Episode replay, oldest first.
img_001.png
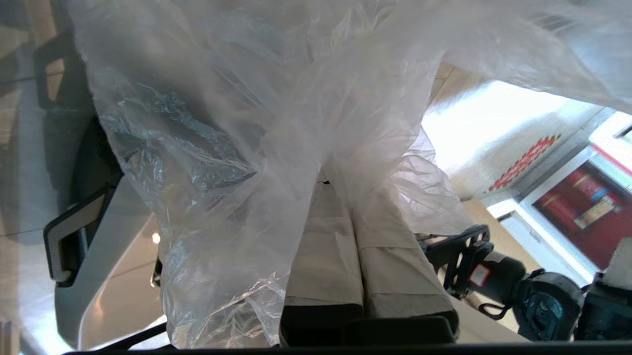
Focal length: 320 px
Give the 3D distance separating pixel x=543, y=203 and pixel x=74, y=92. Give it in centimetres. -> They're about 307cm apart.
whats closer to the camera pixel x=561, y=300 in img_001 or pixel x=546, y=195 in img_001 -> Pixel x=561, y=300 in img_001 is in front.
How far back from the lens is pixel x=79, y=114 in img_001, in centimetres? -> 54cm or so.
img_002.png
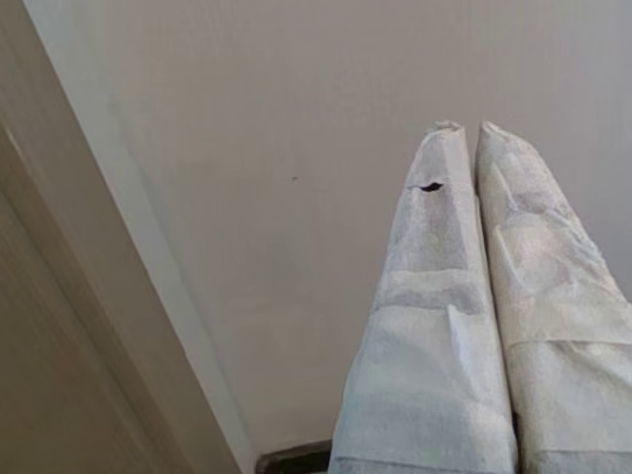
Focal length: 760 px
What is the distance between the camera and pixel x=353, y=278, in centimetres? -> It's 66cm away.
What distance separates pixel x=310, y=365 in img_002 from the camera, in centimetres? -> Roughly 75cm from the viewpoint.
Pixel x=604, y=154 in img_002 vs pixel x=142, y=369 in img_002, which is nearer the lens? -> It's pixel x=142, y=369 in img_002.
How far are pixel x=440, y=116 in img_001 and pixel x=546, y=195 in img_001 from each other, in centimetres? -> I get 199cm.
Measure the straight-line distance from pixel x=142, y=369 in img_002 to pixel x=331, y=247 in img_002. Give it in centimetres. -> About 20cm, straight-line.
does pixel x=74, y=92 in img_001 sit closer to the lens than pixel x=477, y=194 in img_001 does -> yep
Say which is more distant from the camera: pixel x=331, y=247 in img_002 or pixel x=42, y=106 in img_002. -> I'd go with pixel x=331, y=247 in img_002.
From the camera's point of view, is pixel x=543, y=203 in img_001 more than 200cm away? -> yep
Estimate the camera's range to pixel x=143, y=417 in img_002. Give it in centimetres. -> Maybe 51cm.
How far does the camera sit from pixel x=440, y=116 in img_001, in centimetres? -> Around 120cm.
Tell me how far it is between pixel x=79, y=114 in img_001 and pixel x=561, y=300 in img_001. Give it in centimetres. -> Roughly 85cm.
